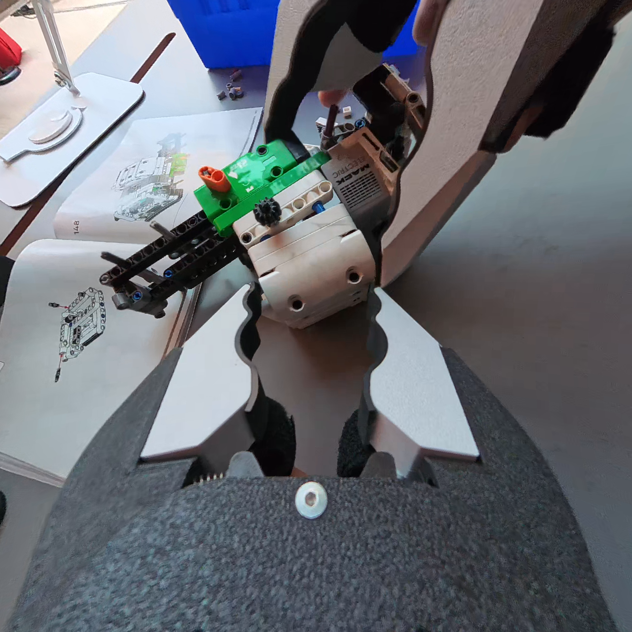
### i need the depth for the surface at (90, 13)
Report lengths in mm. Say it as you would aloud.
Two thousand five hundred fifty-two millimetres.

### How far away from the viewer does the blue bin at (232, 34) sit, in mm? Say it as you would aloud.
Three hundred four millimetres.

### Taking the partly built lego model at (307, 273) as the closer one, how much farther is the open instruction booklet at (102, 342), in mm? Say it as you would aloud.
Eighty-two millimetres.

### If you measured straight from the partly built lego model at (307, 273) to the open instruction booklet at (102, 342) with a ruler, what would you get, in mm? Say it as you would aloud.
One hundred ninety millimetres.

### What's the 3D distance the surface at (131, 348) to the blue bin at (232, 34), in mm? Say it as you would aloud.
Three hundred sixty-five millimetres.

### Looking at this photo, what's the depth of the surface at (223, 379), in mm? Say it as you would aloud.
Eighty millimetres.

